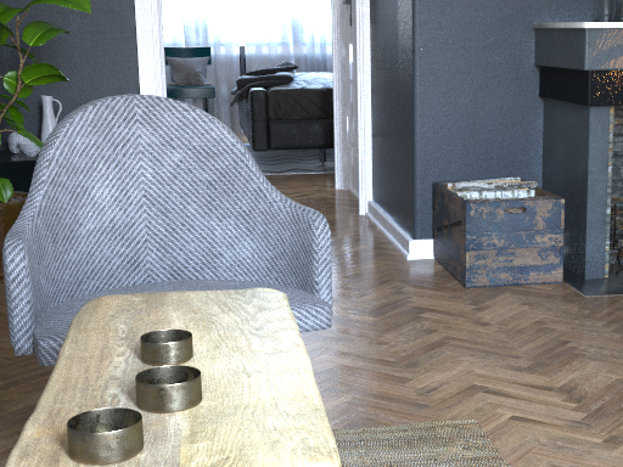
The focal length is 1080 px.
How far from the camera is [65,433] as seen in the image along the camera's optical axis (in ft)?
3.72

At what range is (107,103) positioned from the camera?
2.38m

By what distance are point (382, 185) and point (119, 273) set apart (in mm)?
2995

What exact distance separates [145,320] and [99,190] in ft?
2.79

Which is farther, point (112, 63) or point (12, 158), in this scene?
point (112, 63)

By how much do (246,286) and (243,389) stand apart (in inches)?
42.4

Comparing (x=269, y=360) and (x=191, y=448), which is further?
(x=269, y=360)

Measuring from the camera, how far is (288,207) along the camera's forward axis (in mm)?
2335

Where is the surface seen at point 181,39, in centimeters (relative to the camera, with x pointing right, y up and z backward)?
(-114, 172, -983)

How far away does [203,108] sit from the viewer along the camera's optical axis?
9.84 metres

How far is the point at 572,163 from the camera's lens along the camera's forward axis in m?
4.16

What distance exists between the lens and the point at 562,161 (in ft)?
14.0

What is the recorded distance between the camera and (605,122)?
3959 millimetres

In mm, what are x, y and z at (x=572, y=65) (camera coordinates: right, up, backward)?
(979, 634, -3993)

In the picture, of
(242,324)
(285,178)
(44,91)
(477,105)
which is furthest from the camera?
(285,178)

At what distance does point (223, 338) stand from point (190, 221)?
100 centimetres

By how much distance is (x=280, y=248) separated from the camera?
7.76 feet

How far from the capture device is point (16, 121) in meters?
4.51

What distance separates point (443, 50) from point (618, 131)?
83cm

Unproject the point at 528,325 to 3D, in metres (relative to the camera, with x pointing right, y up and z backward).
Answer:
(0.71, -0.30, -3.46)

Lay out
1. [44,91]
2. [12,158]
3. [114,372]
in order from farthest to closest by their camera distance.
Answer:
[44,91], [12,158], [114,372]

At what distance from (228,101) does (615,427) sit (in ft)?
25.6

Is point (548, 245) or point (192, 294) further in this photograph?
point (548, 245)
